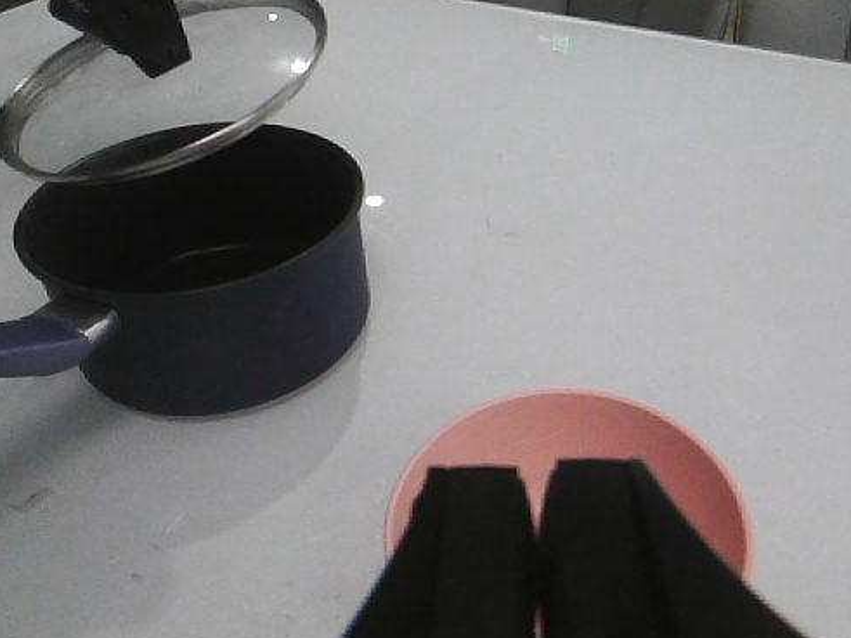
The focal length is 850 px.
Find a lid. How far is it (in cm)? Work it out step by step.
Pixel: (89, 120)
Opposite edges: (3, 157), (324, 18)
Size in pixels = √((324 - 3)² + (157 - 18)²) = 350 px
True size ≈ 16.7 cm
Distance = focal length × true size / size in pixels = 850 × 16.7 / 350 = 40.6 cm
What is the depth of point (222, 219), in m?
0.54
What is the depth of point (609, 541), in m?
0.09
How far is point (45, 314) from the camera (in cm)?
37.5
